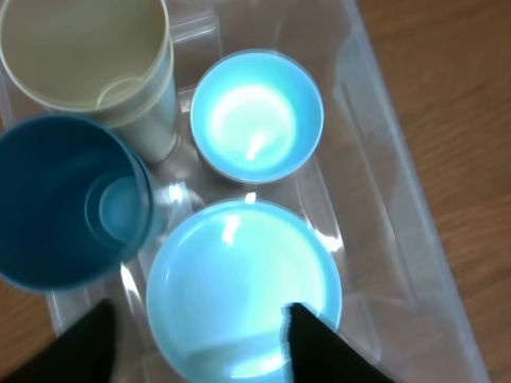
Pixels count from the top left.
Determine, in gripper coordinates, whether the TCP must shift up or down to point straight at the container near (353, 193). In the end effector's frame, the vertical direction toward the container near (353, 193) is down.
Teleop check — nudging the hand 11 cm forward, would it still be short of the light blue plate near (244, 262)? yes
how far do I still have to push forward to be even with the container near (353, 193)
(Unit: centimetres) The along-axis distance from the fingertips to the container near (353, 193) works out to 26.8 cm.
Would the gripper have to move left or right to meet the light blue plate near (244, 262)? For alignment with the light blue plate near (244, 262), the direction of travel is right.
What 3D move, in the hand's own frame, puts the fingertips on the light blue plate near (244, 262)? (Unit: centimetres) The TCP reaches the light blue plate near (244, 262) after a tool-frame translation of 4.0 cm right, 14.6 cm down and 21.4 cm forward.
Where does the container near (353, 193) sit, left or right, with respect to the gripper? Aligning the TCP with the container near (353, 193) requires a shift to the right.
